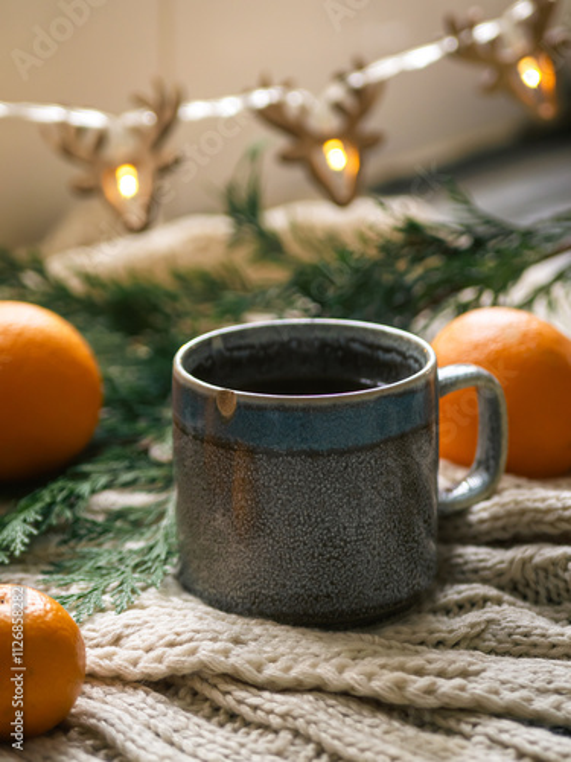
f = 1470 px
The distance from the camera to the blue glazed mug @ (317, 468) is 18 in.
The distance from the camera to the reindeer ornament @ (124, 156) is 26 in.
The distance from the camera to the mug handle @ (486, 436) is 20 in.
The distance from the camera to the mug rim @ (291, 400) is 17 in.
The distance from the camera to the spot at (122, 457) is 22 in.
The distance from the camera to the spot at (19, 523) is 20 in.
